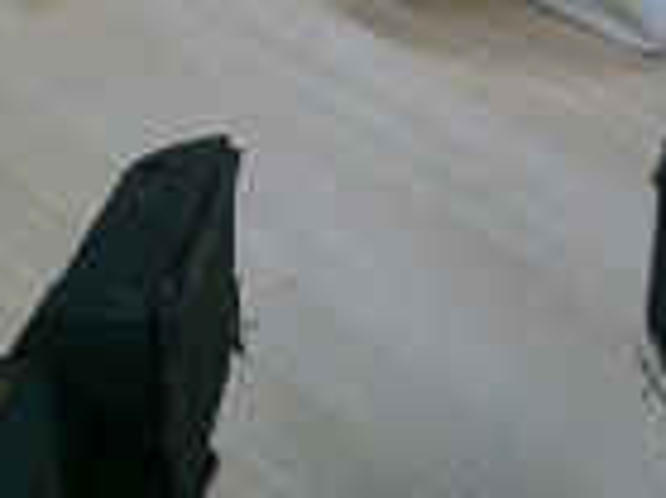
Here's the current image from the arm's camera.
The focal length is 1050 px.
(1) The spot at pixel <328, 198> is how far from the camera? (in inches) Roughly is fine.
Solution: 7 inches
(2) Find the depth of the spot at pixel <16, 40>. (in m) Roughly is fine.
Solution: 0.20 metres
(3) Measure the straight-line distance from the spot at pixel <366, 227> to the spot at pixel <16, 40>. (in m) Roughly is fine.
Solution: 0.08 metres
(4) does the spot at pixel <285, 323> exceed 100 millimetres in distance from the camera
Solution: yep
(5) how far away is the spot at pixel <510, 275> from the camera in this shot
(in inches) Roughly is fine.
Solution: 6 inches
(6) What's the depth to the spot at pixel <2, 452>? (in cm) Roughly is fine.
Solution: 7 centimetres
